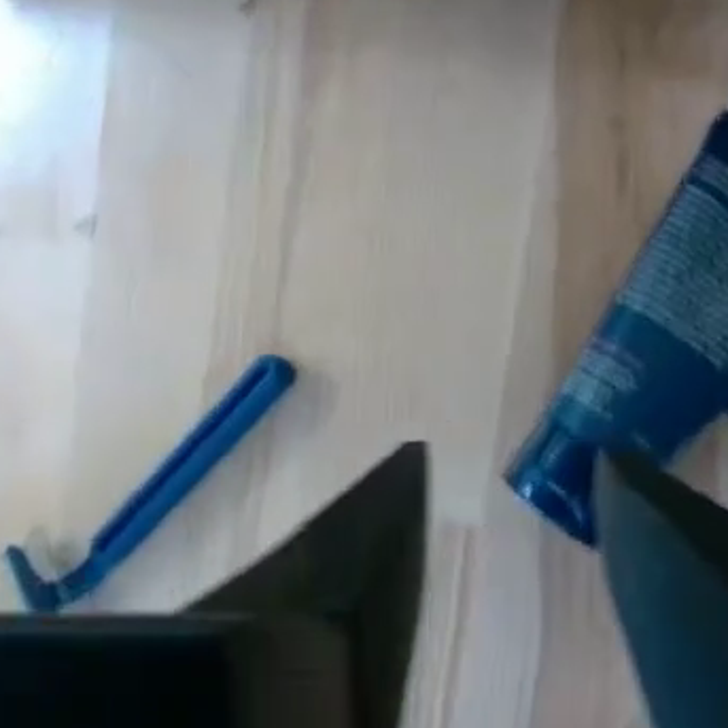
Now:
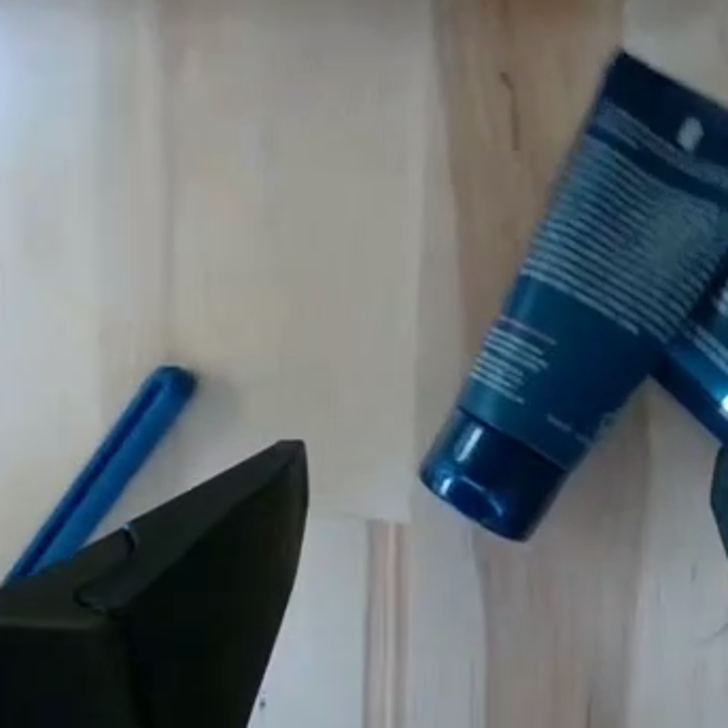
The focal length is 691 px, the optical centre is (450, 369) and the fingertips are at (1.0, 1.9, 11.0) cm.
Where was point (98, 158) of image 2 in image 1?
[232, 162]
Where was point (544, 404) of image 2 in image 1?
[629, 422]
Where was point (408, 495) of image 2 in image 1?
[483, 498]
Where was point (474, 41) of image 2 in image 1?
[591, 90]
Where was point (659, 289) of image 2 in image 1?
out of view
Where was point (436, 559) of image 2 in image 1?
[502, 562]
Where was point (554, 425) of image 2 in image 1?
[636, 442]
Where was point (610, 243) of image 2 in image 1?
[702, 282]
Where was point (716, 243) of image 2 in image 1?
out of view
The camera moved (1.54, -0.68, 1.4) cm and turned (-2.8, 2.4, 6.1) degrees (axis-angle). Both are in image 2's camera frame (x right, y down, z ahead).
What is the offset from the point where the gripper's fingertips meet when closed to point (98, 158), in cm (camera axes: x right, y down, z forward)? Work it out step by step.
Same point in image 1: (232, 162)
Lens distortion: small
Without the rotation = (232, 162) rotated by (2.8, -2.4, -6.1) degrees = (173, 148)
Disparity in x = 173 − 98 = 75 px
Pixels from centre = 173 − 450 = -277 px
Depth = (focal length × move right − pixels from centre × move ahead) / disparity = (691 × 1.54 − (-277) × 1.4) / 75 = (1064.14 − (-387.8)) / 75 = 1451.94 / 75 = 19.4 cm
Right of the camera = (x − centre x) × depth / focal length = (98 − 450) × 19.4 / 691 = -9.9 cm
Down from the camera = (y − centre y) × depth / focal length = (158 − 369) × 19.4 / 691 = -5.9 cm
From the fingertips = (right, down, depth) − fingertips = (-9.9, -5.9, 19.4) − (1.0, 1.9, 11.0) = (-10.9, -7.8, 8.4) cm
Between the fingers? no
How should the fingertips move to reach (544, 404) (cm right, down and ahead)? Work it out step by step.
Same point in image 1: (629, 422)
Lens distortion: small
Without the rotation = (629, 422) rotated by (2.8, -2.4, -6.1) degrees = (601, 370)
Disparity in x = 601 − 544 = 57 px
Pixels from centre = 601 − 450 = 151 px
Depth = (focal length × move right − pixels from centre × move ahead) / disparity = (691 × 1.54 − 151 × 1.4) / 57 = (1064.14 − 211.4) / 57 = 852.74 / 57 = 15.0 cm
Right of the camera = (x − centre x) × depth / focal length = (544 − 450) × 15.0 / 691 = 2.0 cm
Down from the camera = (y − centre y) × depth / focal length = (404 − 369) × 15.0 / 691 = 0.8 cm
From the fingertips = (right, down, depth) − fingertips = (2.0, 0.8, 15.0) − (1.0, 1.9, 11.0) = (1.0, -1.1, 4.0) cm
Between the fingers? no
